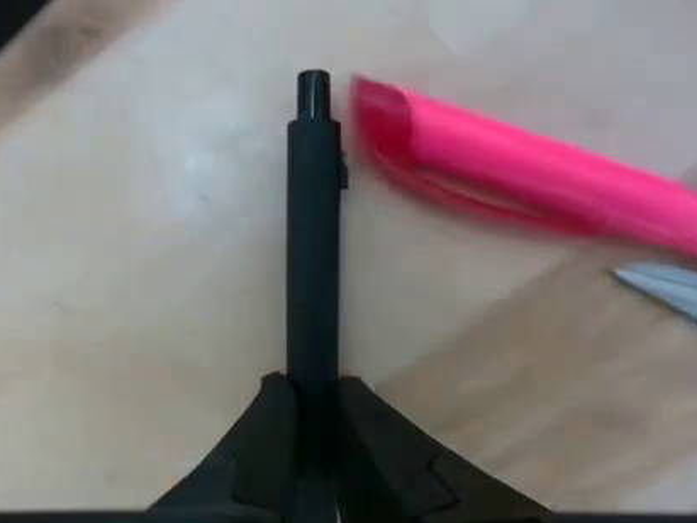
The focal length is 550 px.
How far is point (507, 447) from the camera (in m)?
0.107
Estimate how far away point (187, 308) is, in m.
0.113
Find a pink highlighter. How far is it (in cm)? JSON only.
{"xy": [457, 155], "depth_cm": 9.7}
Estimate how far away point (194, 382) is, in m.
0.114
